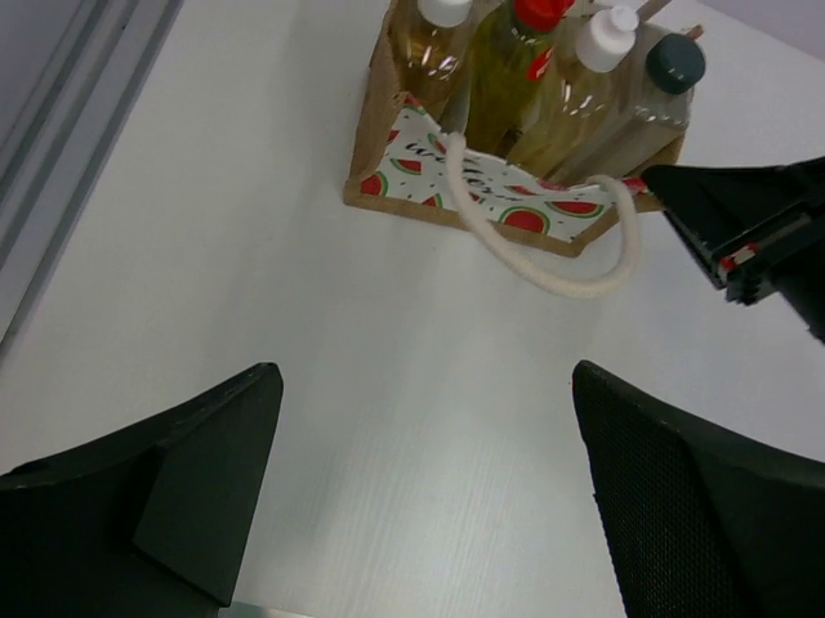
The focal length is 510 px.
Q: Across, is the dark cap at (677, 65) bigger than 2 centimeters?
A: Yes
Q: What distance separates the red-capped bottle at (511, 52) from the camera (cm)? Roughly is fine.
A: Roughly 30 centimeters.
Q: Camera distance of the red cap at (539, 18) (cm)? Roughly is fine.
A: I'd say 28 centimeters.
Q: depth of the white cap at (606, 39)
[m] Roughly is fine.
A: Approximately 0.30 meters.
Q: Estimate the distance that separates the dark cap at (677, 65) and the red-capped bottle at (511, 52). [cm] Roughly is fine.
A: Straight line: 10 centimeters.
